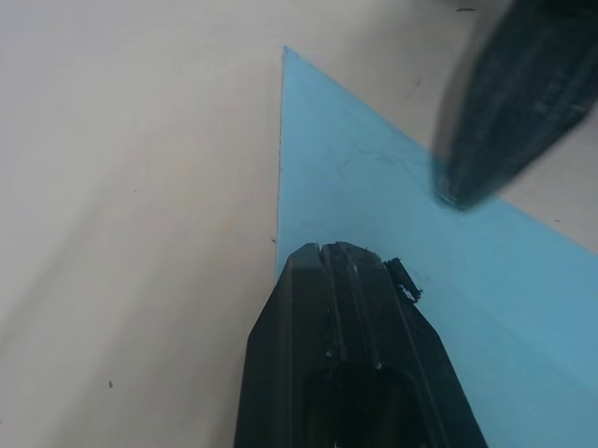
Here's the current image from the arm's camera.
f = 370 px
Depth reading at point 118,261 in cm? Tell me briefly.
Point 118,261 sits about 10.3 centimetres away.

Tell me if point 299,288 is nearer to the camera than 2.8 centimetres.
No.

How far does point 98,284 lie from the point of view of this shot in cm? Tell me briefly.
I'd estimate 10.1 centimetres.

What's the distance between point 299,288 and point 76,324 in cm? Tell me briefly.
approx 6.7 centimetres

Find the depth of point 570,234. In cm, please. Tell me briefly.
Estimated at 9.5 centimetres.

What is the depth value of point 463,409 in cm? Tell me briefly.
5.4 centimetres from the camera.

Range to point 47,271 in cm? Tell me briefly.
It's 10.4 centimetres away.

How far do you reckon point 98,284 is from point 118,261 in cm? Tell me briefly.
I'd say 0.8 centimetres.

